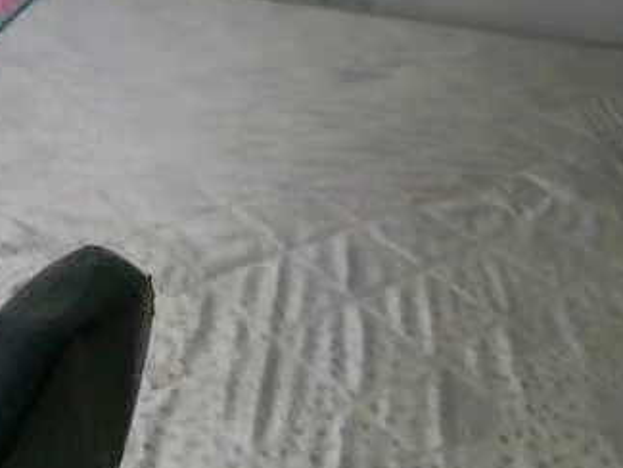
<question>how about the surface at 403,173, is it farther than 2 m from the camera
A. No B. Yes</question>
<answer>A</answer>
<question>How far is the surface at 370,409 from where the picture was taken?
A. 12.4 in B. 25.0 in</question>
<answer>B</answer>
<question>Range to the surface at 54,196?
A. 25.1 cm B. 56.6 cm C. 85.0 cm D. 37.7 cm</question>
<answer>C</answer>
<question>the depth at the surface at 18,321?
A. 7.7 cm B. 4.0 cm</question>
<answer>A</answer>
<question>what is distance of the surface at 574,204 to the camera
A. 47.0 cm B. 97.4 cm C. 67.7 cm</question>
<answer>B</answer>
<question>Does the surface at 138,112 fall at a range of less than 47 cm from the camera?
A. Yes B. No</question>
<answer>B</answer>
